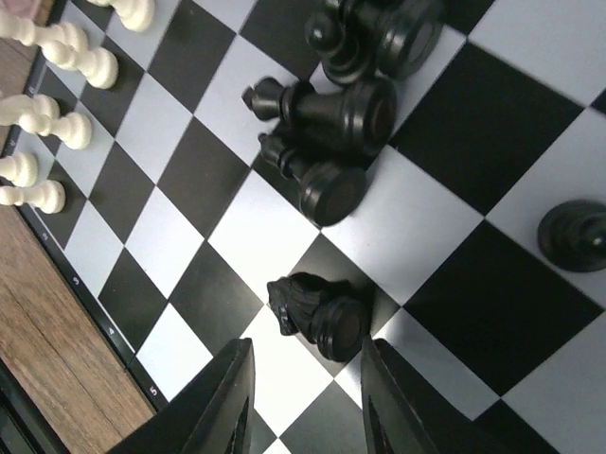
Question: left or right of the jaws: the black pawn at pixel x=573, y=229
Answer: Right

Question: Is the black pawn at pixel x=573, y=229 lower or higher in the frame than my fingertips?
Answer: Higher

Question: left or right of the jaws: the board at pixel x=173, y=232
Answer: Left

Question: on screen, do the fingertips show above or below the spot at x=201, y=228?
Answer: Below

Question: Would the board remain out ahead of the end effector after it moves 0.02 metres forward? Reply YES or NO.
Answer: YES

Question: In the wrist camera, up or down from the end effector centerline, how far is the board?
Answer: Up by 0.010 metres

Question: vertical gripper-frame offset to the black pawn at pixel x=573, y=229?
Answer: Up by 0.041 metres

